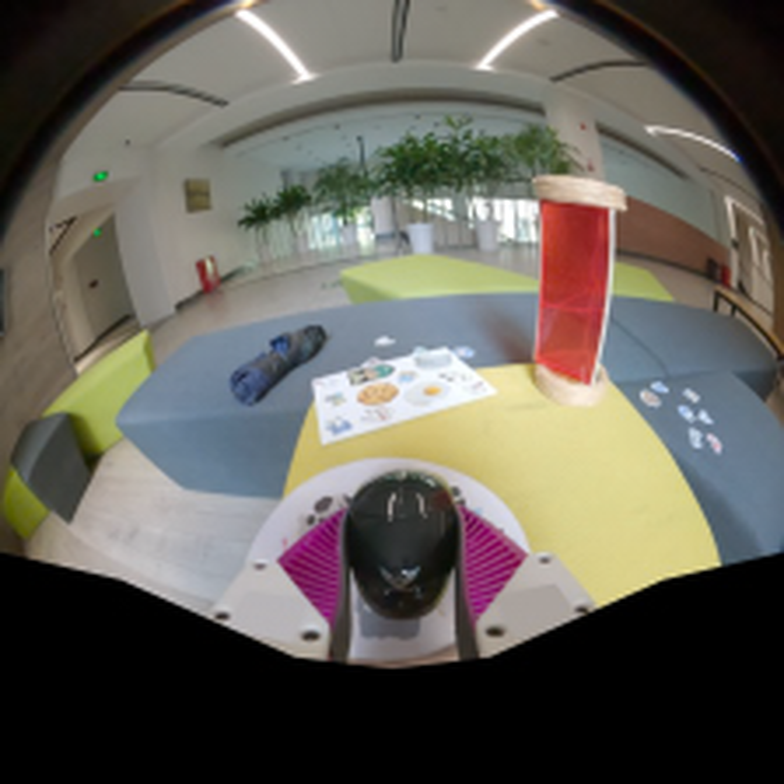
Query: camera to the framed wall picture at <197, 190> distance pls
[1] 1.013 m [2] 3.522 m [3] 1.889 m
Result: [2] 3.522 m
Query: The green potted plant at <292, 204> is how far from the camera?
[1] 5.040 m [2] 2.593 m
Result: [1] 5.040 m
